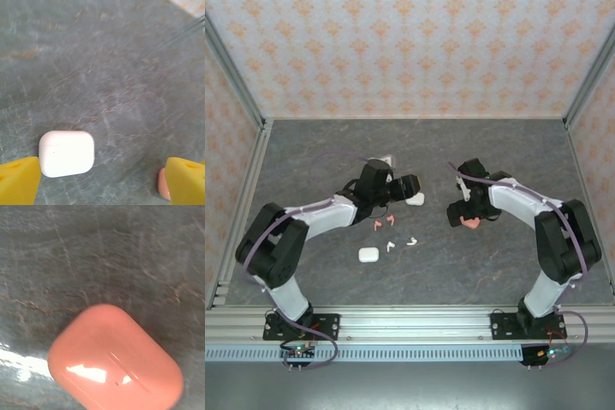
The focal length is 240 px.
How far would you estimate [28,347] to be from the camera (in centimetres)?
12.3

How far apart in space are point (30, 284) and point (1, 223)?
0.030 m

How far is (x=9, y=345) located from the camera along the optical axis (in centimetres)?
12.3

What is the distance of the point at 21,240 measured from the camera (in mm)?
109

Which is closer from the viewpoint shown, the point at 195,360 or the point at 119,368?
the point at 119,368

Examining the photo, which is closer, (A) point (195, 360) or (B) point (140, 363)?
(B) point (140, 363)

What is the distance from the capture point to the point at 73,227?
10.7 centimetres

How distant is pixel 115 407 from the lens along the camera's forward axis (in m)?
0.107

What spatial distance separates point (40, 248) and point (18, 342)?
0.047 meters

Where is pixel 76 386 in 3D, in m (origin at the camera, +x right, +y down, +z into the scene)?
(-0.011, 0.034, 0.106)

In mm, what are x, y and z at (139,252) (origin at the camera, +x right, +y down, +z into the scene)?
(17, -25, 109)

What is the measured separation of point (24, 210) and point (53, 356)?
65mm

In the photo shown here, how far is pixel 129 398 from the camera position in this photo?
0.105m

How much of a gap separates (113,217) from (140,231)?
0.014 meters

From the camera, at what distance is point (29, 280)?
114 mm

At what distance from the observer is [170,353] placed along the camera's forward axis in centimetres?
12.2

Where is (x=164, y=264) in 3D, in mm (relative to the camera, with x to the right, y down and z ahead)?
(29, -20, 110)

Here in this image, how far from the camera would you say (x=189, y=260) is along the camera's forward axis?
109mm

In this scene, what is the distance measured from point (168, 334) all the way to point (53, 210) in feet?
0.260

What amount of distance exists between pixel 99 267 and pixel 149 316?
1.31 inches
